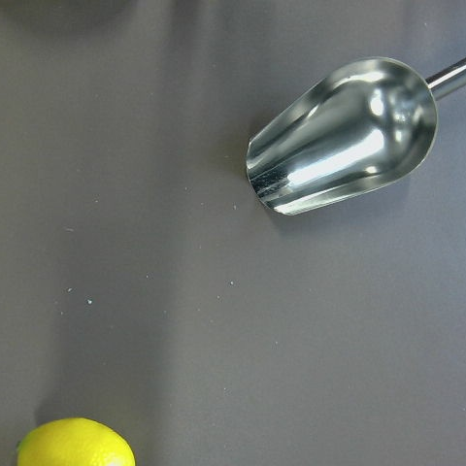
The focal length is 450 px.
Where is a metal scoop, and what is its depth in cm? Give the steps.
Pixel: (346, 137)
Endpoints: (370, 58), (421, 160)
Apparent size = √((421 − 370)² + (160 − 58)²) = 114 px
Actual size ≈ 8.7 cm
Depth = focal length × actual size / apparent size = 450 × 8.7 / 114 = 34.3 cm
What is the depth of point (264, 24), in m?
0.38
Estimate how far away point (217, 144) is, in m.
0.38
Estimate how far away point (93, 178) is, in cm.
37.6
